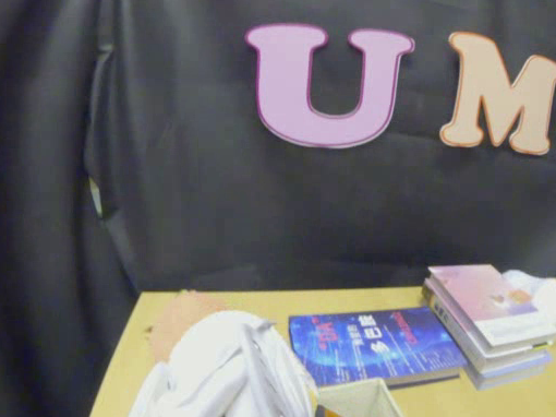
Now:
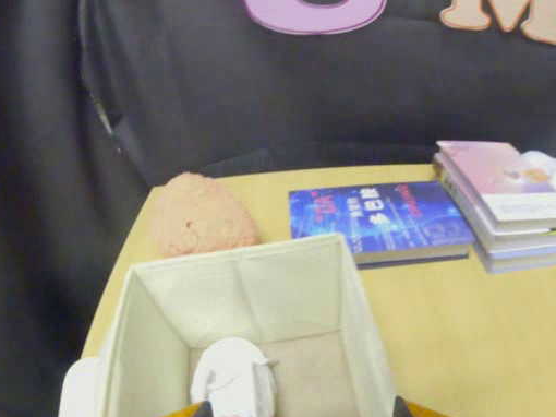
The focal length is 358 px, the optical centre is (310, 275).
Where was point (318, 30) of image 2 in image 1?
[324, 142]
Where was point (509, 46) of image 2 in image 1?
[496, 159]
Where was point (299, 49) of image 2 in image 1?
[303, 160]
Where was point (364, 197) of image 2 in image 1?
[363, 324]
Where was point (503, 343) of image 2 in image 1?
out of view
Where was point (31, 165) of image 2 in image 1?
[22, 243]
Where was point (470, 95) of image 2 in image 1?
[454, 214]
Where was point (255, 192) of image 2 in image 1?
[251, 308]
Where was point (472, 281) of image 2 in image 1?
[464, 397]
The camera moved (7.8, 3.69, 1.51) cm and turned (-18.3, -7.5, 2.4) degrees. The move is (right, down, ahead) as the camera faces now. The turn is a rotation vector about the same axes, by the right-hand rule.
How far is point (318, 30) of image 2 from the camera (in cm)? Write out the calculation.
Match in image 1: (324, 142)
Lens distortion: too large to triangulate
Estimated depth ≈ 54.3 cm
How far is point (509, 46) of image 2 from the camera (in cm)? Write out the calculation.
Match in image 1: (496, 159)
Lens distortion: too large to triangulate
Estimated depth ≈ 53.0 cm
